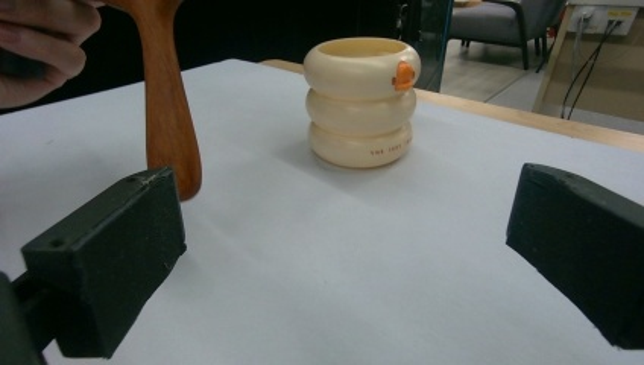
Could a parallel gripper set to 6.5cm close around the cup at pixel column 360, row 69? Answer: No
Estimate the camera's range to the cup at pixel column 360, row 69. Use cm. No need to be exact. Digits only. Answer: 25
